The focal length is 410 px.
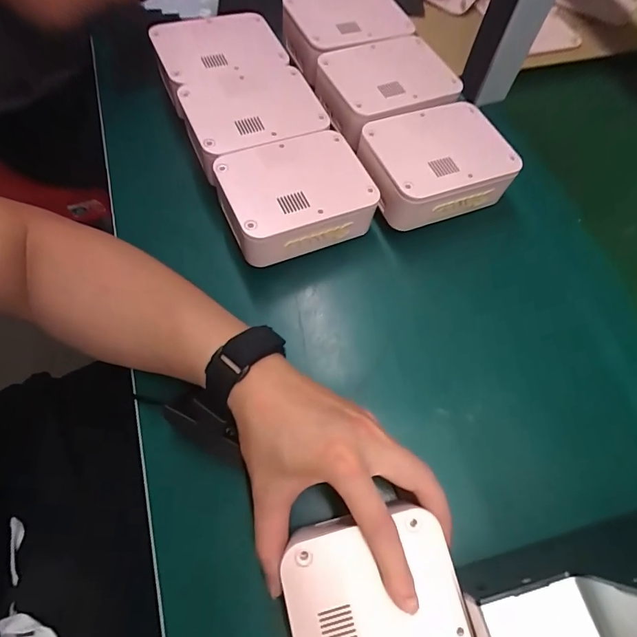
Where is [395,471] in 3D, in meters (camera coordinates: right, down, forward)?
(0.047, 0.095, 0.254)

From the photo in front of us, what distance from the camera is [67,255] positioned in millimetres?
298

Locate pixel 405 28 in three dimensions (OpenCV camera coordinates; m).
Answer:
(0.091, -0.303, 0.429)

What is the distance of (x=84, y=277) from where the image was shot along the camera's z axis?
29.4 cm

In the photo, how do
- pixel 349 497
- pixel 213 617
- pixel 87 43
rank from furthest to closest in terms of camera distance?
pixel 87 43, pixel 213 617, pixel 349 497

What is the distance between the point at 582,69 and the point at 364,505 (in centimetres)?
57.7

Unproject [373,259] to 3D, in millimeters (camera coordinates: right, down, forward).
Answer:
(57, -60, 421)

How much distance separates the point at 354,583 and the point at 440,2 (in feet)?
2.036

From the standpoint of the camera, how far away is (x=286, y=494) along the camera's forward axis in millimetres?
254

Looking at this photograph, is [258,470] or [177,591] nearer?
[258,470]

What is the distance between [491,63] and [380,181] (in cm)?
18.9

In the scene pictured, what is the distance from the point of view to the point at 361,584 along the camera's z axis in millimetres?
235

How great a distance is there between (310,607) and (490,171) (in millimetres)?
355

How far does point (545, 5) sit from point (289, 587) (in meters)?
0.507

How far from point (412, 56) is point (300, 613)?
497 mm

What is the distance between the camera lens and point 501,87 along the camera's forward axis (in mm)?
441

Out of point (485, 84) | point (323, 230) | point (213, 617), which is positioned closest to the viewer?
point (213, 617)

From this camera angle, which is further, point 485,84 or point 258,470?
point 485,84

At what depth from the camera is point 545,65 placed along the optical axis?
483 mm

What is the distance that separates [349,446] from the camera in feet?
0.788

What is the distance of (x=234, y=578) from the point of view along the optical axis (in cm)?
28.8

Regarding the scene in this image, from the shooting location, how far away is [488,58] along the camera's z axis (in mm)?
422

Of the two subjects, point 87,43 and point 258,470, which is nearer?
point 258,470
